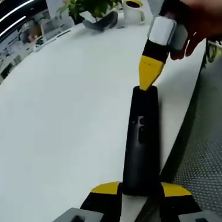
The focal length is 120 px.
Question: Would the long black remote control seen at column 141, row 137 be farther from the viewpoint than the white table seen at column 53, row 122? (Y/N)
Answer: N.

Question: Which one is closer to the lens, pixel column 211, row 32 or pixel column 162, row 85, in this image?
Answer: Pixel column 211, row 32.

Question: What's the distance to pixel column 177, row 122 from the camera position?
Answer: 14.7 centimetres.

Question: Farther one, pixel column 60, row 32 or pixel column 50, row 146?
Answer: Pixel column 60, row 32.

Question: What distance is there between the white table seen at column 53, row 122 and the long black remote control seen at column 141, row 137?
Answer: 16.5 centimetres.

